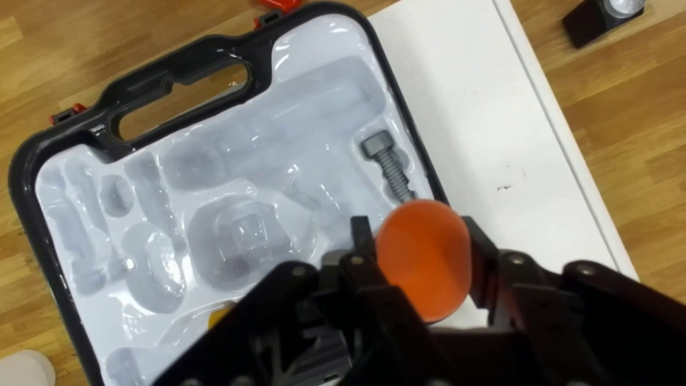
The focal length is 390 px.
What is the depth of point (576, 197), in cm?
30.1
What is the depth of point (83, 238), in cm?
27.5
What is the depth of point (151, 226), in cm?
27.0
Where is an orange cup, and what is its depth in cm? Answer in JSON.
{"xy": [423, 262], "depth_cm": 15.3}
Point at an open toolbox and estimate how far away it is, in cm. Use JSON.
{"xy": [278, 155], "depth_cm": 29.6}
